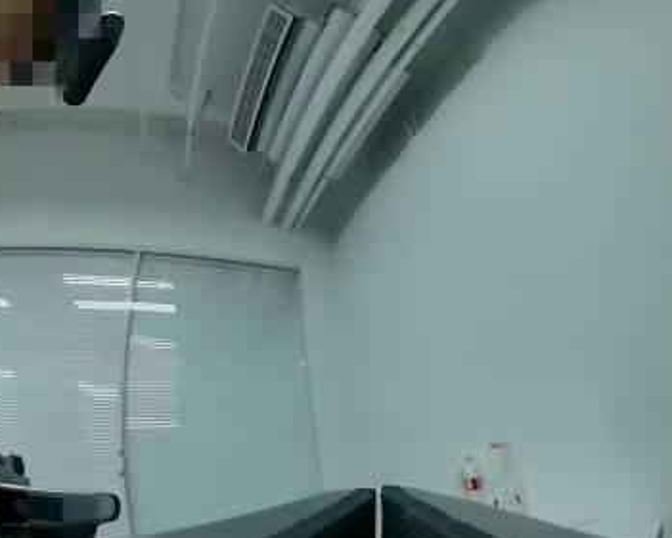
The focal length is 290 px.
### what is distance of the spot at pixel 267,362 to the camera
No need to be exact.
6 feet

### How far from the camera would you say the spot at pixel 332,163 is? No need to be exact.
6 feet

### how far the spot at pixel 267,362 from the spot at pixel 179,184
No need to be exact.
5 feet

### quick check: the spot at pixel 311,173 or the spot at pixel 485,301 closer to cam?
the spot at pixel 485,301

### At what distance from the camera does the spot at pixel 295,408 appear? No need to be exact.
5 feet

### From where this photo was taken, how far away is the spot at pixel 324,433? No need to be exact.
5 feet

